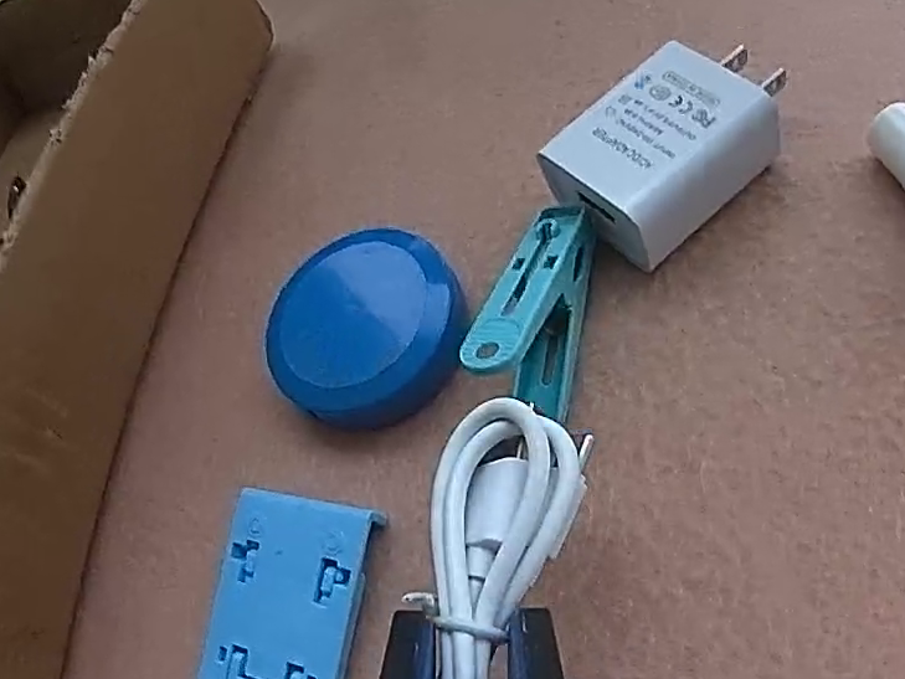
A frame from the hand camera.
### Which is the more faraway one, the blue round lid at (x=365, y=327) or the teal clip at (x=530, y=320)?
The blue round lid

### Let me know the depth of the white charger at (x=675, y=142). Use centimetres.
15.4 cm

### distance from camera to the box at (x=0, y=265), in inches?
6.0 in

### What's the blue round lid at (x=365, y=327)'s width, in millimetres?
49 mm

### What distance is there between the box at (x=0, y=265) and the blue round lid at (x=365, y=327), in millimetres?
90 mm

